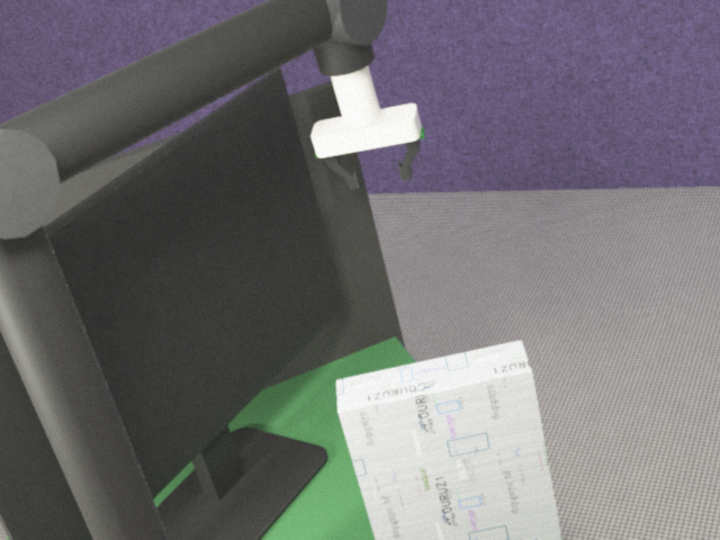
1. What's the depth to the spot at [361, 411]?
1.03m
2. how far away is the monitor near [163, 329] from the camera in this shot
1.27m
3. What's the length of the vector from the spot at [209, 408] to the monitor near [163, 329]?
0.14m
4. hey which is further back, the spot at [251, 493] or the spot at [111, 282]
the spot at [251, 493]
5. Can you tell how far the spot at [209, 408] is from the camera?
1.35m
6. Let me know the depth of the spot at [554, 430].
2.62m
